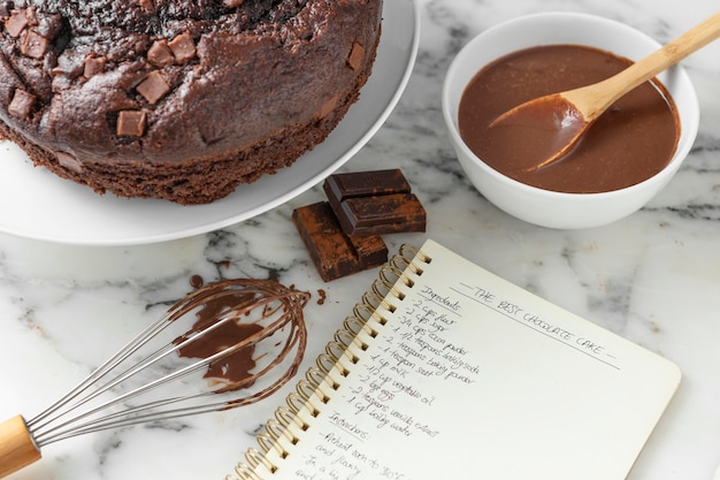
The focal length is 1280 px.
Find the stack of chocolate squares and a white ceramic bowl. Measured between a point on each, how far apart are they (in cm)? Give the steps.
Stack of chocolate squares: at (358, 220), depth ≈ 65.6 cm
White ceramic bowl: at (551, 199), depth ≈ 63.8 cm
Gap in the image plane ≈ 9.7 cm
Depth gap = 65.6 − 63.8 = 1.8 cm
Total distance = √(gap in the image plane² + depth gap²) = √(9.7² + 1.8²) = 9.9 cm
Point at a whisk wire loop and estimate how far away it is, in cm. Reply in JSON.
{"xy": [230, 310], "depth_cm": 65.1}
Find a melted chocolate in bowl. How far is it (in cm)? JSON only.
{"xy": [600, 146], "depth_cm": 66.3}
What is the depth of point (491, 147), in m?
0.667
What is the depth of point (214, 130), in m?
0.576
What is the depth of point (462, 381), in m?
0.629
